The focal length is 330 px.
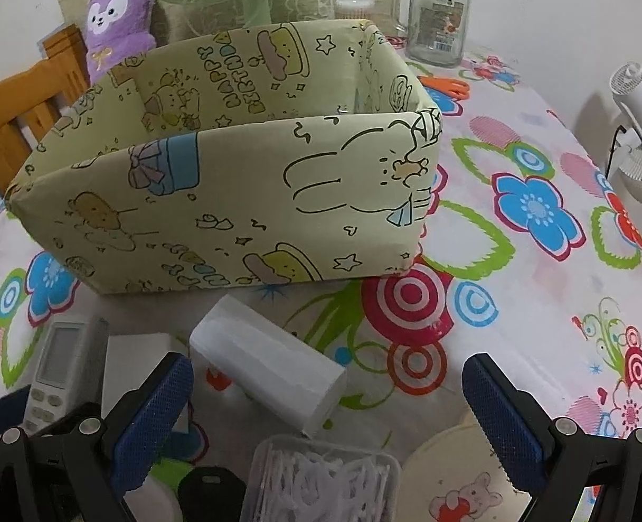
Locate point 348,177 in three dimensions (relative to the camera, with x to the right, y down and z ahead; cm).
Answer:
(0.9, -2.9, 11.1)

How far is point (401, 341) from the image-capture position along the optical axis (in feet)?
0.509

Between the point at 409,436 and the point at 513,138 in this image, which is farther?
the point at 513,138

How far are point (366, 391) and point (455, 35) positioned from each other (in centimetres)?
40.2

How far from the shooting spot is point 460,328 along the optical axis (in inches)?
6.13

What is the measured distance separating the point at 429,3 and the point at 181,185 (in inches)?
14.91

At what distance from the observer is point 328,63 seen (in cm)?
20.4

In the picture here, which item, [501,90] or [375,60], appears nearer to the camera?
[375,60]

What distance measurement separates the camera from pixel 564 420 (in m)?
0.060

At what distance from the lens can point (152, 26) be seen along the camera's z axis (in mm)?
391

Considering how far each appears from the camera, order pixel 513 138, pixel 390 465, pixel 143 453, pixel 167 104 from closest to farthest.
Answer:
pixel 143 453 → pixel 390 465 → pixel 167 104 → pixel 513 138

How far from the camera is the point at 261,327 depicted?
0.116m

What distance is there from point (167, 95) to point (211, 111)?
0.132ft

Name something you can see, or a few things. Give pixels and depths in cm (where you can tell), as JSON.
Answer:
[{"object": "glass jar", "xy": [439, 12]}, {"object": "purple plush", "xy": [117, 25], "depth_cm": 31.0}, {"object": "yellow storage box", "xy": [235, 177], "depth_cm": 10.6}]

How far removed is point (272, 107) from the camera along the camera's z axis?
0.755 ft

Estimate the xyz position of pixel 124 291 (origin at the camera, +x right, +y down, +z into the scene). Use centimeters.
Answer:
(-12.2, 1.9, 17.6)

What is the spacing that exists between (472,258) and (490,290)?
23 mm

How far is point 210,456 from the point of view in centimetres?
12.7
